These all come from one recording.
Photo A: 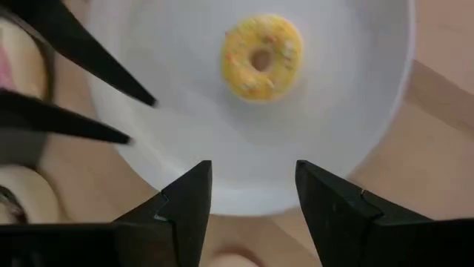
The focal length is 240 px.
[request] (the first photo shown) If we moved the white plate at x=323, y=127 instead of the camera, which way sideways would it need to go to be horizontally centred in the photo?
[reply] left
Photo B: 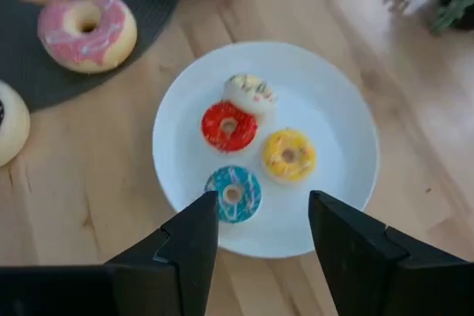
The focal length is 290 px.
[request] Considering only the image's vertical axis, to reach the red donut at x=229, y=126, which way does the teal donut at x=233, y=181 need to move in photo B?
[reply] up
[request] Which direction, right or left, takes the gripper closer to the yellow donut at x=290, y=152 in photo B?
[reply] right
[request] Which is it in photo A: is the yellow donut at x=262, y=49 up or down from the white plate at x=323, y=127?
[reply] up
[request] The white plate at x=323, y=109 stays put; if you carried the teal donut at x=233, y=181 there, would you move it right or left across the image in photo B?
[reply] right
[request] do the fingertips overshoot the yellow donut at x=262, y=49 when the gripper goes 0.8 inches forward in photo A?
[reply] no
